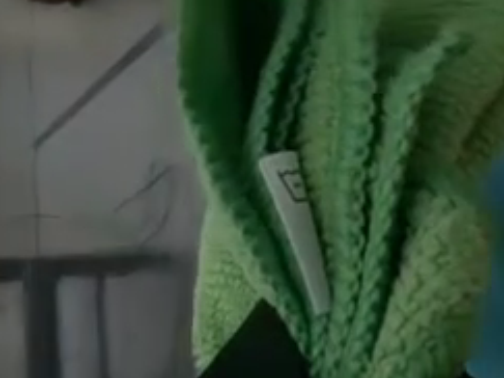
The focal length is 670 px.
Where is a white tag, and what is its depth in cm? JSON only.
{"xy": [281, 167], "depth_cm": 9.0}
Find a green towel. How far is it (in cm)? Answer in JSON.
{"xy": [372, 75], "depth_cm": 8.8}
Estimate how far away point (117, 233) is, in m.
2.69
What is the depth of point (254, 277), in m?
0.09
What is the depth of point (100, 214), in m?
2.79
